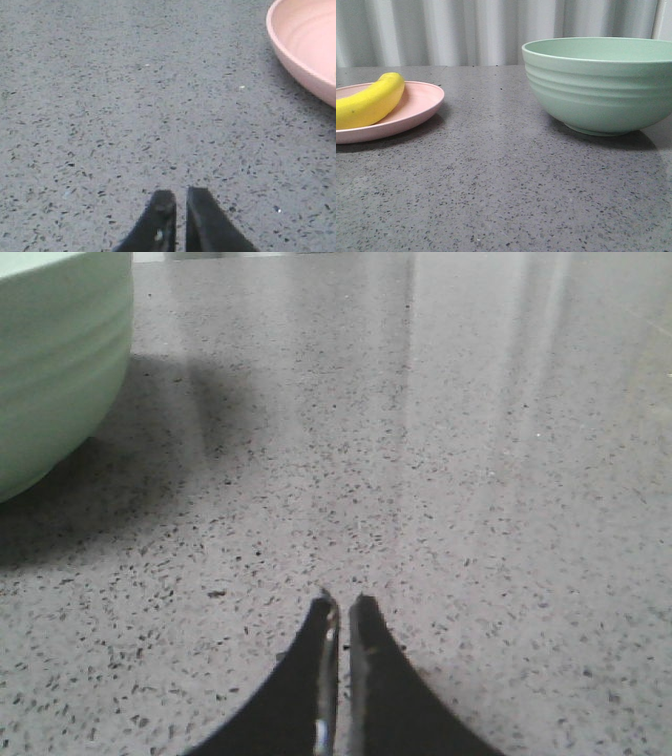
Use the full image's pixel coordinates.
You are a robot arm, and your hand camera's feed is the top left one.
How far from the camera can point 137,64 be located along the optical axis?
276mm

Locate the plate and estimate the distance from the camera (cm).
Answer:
(313, 28), 30.2 cm

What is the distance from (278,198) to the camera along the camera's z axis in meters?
0.180

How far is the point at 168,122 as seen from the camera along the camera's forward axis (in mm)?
225

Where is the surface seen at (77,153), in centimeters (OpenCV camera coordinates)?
(-4.2, 1.3, 20.5)

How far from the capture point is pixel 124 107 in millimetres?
236

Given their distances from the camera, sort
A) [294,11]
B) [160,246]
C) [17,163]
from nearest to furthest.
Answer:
[160,246] → [17,163] → [294,11]

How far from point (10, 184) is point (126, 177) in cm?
4.9

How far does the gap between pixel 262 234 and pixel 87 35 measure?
0.203 metres

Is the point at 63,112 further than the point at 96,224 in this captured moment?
Yes

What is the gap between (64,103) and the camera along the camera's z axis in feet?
0.785

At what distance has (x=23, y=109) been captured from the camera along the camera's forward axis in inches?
9.25

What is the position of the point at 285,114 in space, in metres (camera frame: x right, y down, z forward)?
(0.062, -0.006, 0.229)

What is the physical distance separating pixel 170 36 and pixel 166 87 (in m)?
0.071

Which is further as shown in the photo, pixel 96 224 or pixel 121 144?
pixel 121 144

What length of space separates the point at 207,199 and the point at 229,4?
28.4 centimetres

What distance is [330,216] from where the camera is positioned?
0.172 m

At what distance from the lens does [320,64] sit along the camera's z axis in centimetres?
26.7
